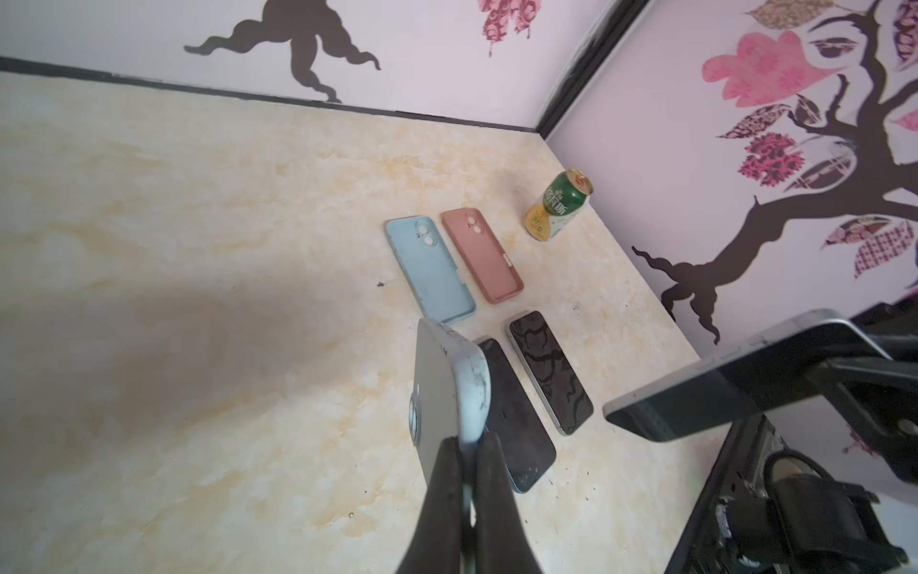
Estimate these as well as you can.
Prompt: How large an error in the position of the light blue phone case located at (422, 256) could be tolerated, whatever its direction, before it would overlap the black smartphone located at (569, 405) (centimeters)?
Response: About 5 centimeters.

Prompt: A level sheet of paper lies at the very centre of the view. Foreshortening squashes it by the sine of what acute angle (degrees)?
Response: About 47°.

